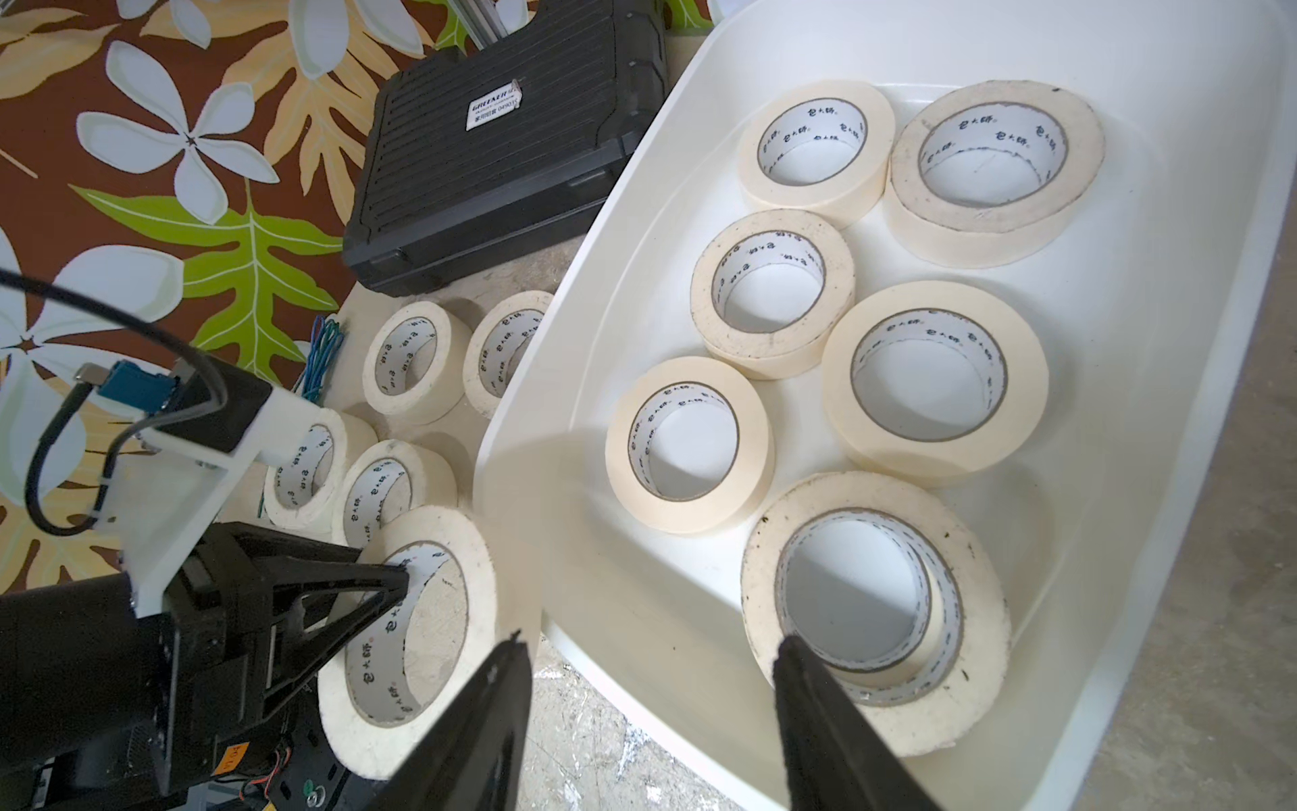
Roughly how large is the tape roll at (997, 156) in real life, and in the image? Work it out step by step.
Actual span ≈ 12.1 cm
Edges: (980, 268), (1009, 81)
Apparent span = √((1009 − 980)² + (268 − 81)²) = 189 px
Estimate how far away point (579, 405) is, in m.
0.36
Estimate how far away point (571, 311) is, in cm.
33.2
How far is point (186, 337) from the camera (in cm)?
50.8
